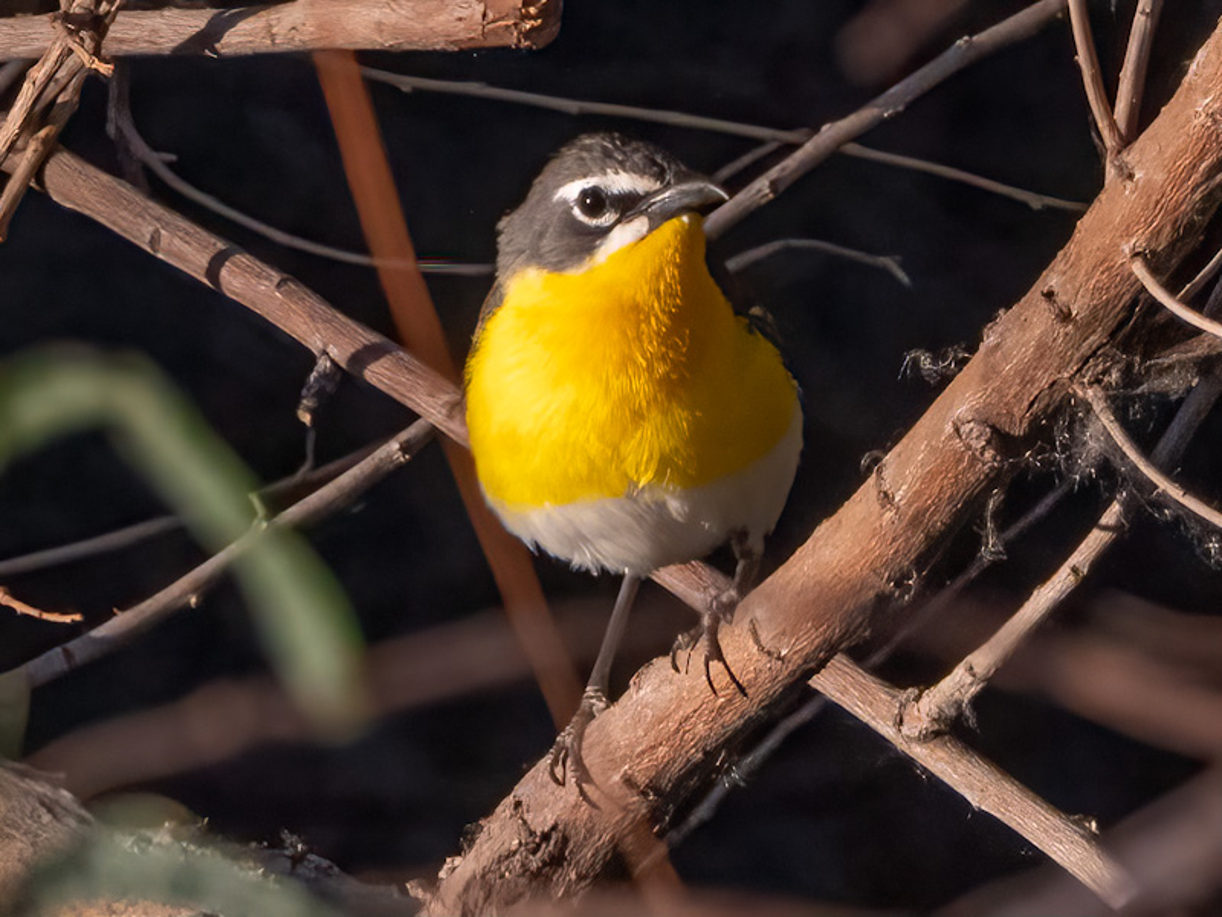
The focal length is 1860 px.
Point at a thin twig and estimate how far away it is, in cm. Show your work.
Pixel: (717, 129)
Opposite edges: (362, 68), (1083, 208)
Size in pixels = √((1083 - 362)² + (208 - 68)²) = 734 px
Actual size ≈ 15.6 cm
Distance from the camera = focal length × actual size / size in pixels = 1860 × 15.6 / 734 = 39.5 cm
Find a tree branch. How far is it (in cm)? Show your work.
Pixel: (223, 561)
Opposite edges: (28, 683), (431, 430)
Size in pixels = √((431 - 28)² + (683 - 430)²) = 476 px
Actual size ≈ 9.6 cm
Distance from the camera = focal length × actual size / size in pixels = 1860 × 9.6 / 476 = 37.5 cm
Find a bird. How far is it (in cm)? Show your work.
Pixel: (625, 390)
Opposite edges: (588, 780), (598, 133)
Size in pixels = √((598 - 588)² + (780 - 133)²) = 647 px
Actual size ≈ 11.9 cm
Distance from the camera = focal length × actual size / size in pixels = 1860 × 11.9 / 647 = 34.2 cm
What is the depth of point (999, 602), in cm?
41.1
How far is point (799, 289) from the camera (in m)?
0.430
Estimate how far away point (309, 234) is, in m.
0.419
